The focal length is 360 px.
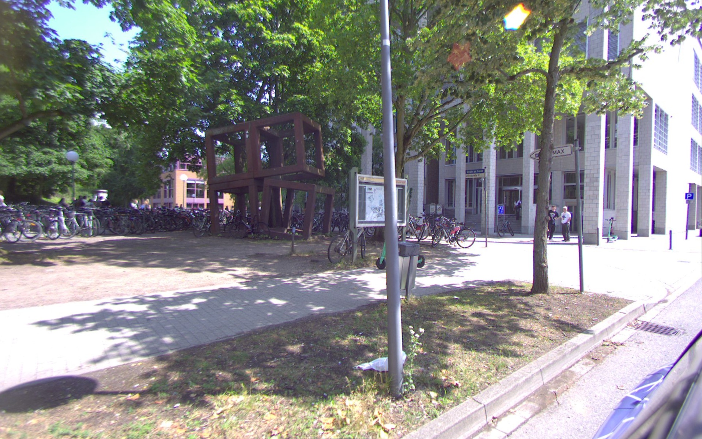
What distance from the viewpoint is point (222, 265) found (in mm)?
8100

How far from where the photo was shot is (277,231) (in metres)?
14.1

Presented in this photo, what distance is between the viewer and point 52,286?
227 inches

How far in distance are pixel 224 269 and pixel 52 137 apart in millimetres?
28483

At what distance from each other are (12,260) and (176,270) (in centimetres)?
316

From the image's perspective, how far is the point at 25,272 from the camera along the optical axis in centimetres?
648

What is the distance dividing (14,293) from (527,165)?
26646 mm

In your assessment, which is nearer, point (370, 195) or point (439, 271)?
point (439, 271)

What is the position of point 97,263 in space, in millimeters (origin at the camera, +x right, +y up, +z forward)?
(-5252, -974, 7659)

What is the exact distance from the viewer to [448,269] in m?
8.53

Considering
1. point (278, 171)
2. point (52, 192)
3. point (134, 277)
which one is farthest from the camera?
point (52, 192)

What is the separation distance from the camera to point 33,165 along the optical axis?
25.2 m

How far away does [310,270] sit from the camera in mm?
7757

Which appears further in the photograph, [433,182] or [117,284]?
[433,182]

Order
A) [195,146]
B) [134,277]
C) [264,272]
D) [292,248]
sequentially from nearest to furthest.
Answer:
1. [134,277]
2. [264,272]
3. [292,248]
4. [195,146]

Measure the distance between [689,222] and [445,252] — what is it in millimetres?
35268

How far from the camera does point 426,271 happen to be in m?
8.11

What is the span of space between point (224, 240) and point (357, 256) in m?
6.65

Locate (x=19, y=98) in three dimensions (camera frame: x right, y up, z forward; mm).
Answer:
(-6896, 2359, 7651)

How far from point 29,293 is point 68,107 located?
16.1 ft

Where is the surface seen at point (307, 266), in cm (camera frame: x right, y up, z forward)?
(-87, -112, 823)

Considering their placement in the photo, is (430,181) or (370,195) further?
(430,181)

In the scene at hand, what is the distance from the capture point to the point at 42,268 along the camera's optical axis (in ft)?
22.6
